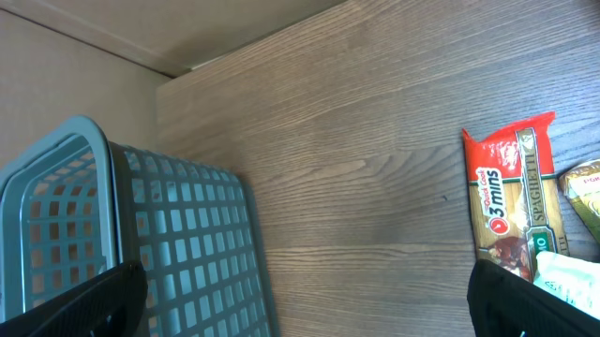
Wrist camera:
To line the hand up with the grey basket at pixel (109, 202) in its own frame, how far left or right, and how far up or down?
Left 180 mm and down 82 mm
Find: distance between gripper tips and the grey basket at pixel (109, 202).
Approx. 261 mm
